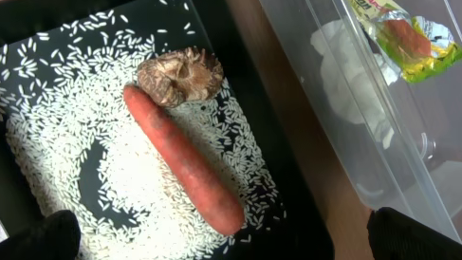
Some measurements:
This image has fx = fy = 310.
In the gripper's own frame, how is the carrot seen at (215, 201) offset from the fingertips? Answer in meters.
Shift 0.006 m left, 0.081 m down and 0.103 m forward.

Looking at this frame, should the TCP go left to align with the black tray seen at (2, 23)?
yes

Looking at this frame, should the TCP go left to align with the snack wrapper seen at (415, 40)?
no

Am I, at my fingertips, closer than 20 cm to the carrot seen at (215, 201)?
yes

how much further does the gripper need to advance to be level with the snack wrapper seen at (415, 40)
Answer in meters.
It's 0.161 m.

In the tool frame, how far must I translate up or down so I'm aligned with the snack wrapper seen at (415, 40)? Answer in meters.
It's 0.024 m up.

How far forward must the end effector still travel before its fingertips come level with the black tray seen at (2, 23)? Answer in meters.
0.130 m forward.

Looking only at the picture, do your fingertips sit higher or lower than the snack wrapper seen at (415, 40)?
The fingertips are lower in the picture.

